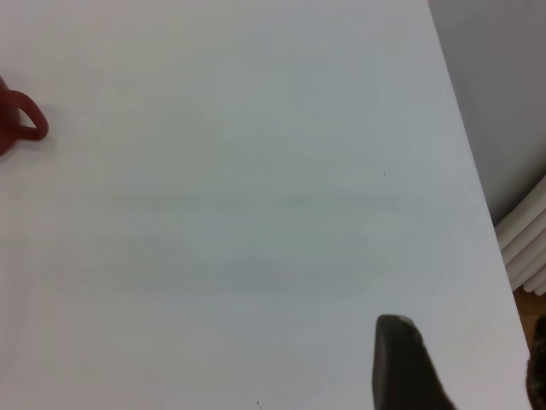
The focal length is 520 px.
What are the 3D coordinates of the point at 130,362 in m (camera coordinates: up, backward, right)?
(-0.130, -0.442, -0.117)

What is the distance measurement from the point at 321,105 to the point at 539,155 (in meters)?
0.705

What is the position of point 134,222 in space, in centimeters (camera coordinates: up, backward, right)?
(-1.3, -51.1, -13.1)

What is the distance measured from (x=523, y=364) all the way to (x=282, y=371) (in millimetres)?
217

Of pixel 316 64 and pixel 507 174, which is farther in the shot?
pixel 507 174

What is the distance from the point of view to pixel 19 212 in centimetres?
50.6

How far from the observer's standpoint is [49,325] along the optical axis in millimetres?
453

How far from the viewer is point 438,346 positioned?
0.472m

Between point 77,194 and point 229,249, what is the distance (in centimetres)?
16.4

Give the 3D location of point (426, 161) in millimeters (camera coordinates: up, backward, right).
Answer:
(53, -579, 176)

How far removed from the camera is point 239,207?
0.529m

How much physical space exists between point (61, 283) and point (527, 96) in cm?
85.1

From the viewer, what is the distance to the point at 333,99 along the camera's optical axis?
24.25 inches

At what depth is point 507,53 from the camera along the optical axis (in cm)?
85.7

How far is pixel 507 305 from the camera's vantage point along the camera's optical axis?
498mm

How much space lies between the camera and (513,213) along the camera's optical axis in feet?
4.061

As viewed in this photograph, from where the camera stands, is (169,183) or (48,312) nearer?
(48,312)

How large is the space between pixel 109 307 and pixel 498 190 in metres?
1.015

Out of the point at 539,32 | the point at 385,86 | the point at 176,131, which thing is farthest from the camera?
the point at 539,32

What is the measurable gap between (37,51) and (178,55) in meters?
0.163

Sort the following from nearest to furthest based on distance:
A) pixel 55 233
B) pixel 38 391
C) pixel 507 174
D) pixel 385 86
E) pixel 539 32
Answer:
1. pixel 38 391
2. pixel 55 233
3. pixel 385 86
4. pixel 539 32
5. pixel 507 174

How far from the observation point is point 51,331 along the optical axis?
17.72 inches

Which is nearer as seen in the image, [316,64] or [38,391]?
[38,391]
